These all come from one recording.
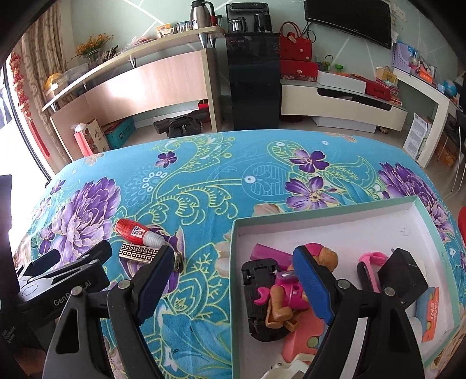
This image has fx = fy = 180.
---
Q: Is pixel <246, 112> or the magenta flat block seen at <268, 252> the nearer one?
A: the magenta flat block seen at <268, 252>
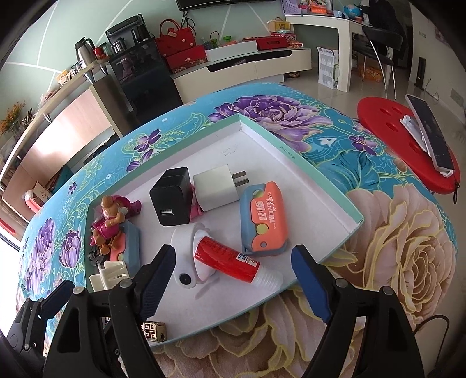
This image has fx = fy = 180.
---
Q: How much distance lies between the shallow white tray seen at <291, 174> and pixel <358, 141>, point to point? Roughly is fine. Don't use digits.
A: thirteen centimetres
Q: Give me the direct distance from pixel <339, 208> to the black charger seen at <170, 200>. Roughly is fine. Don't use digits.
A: sixteen centimetres
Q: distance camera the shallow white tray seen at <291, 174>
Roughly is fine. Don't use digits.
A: twenty centimetres
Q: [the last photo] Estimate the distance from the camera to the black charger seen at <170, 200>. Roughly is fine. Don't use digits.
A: fifteen centimetres
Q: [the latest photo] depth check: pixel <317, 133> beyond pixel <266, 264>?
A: yes
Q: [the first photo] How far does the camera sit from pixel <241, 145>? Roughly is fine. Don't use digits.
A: thirty-one centimetres
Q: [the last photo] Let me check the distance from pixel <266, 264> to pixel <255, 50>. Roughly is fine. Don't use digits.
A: one hundred fifty-eight centimetres
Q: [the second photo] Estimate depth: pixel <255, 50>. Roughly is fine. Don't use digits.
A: one hundred seven centimetres
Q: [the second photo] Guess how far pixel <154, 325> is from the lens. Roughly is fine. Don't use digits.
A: twelve centimetres
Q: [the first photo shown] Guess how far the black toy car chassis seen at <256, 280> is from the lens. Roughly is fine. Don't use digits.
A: fourteen centimetres
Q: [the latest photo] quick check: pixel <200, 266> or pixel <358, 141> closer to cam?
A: pixel <200, 266>
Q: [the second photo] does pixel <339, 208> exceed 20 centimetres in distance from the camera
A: no
